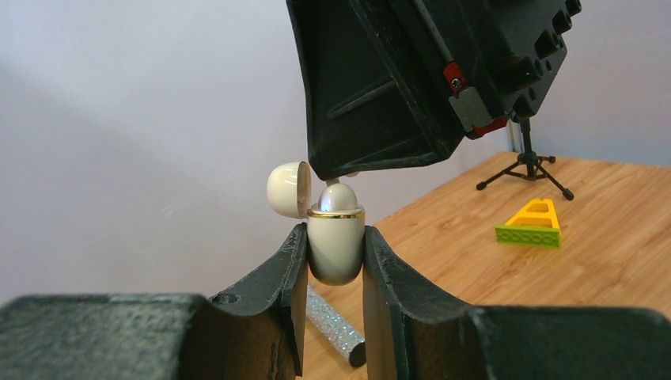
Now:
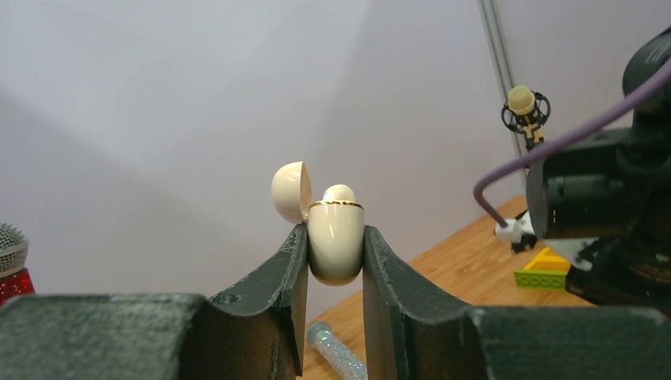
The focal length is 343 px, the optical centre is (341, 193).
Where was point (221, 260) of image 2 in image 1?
[193, 211]
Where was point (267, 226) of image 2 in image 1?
[242, 176]
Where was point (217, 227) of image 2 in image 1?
[187, 176]
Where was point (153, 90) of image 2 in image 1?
[105, 16]
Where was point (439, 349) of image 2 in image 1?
on the gripper
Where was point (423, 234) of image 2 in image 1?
[405, 188]
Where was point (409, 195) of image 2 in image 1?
hidden
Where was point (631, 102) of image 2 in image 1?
moved
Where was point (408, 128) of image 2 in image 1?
hidden
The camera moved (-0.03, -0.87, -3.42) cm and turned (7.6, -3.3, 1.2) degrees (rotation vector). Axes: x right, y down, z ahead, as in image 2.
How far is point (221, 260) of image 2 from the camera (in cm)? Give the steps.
In image 1: (193, 211)
Lens distortion: small
Corrected for the turn = (193, 211) rotated by (-7.6, 3.3, -1.2) degrees = (215, 259)
Disparity in x = 215 - 221 = -6 px, too small to triangulate
Estimated depth ≈ 66.4 cm
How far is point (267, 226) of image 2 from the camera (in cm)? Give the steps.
In image 1: (242, 176)
Lens distortion: small
Corrected for the turn = (242, 176) rotated by (-7.6, 3.3, -1.2) degrees = (263, 223)
Disparity in x = 263 - 267 = -4 px, too small to triangulate
Estimated depth ≈ 69.6 cm
